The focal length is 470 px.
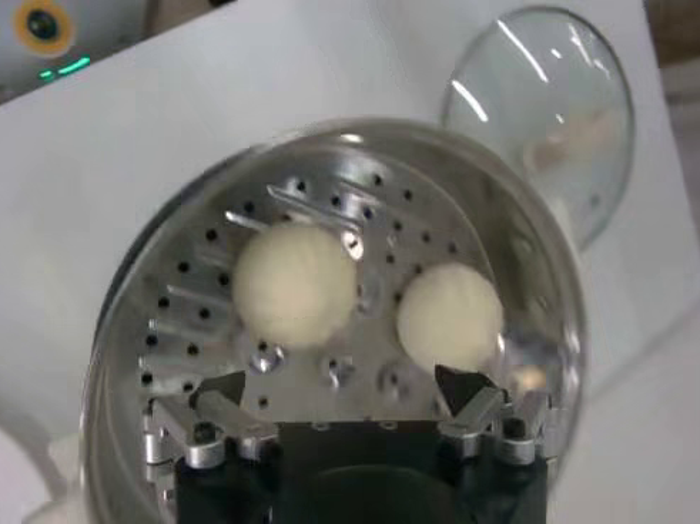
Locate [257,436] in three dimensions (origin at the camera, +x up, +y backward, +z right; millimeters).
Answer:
(-56, -149, -30)

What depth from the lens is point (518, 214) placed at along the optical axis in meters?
0.31

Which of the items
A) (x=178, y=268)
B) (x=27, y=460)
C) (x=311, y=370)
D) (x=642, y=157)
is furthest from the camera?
(x=642, y=157)

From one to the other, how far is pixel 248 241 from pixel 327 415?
0.13m

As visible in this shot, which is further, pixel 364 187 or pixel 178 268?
pixel 364 187

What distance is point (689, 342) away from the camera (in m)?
0.67

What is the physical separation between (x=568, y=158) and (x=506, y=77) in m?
0.11

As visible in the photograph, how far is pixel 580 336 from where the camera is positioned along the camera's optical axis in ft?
1.02

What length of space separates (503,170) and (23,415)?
0.41 meters

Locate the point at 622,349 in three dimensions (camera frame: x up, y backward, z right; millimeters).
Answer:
(-121, -666, 376)

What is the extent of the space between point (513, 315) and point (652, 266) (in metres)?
0.43

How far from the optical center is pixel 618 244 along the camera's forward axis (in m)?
0.63

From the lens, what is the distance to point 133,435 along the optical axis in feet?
0.89

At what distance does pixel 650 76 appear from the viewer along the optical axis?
626 mm

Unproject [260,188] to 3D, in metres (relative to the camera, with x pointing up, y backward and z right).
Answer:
(0.045, -0.284, -0.055)

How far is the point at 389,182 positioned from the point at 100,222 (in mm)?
242

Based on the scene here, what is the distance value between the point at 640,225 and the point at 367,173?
503 mm

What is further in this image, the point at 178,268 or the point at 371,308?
the point at 371,308

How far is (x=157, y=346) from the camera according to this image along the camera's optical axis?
0.27 m

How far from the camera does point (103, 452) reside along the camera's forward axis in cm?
23.5

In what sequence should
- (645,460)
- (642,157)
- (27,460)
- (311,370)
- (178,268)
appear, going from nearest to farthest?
(178,268) < (311,370) < (27,460) < (645,460) < (642,157)

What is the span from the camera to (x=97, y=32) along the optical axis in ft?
2.59

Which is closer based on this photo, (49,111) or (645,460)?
(49,111)
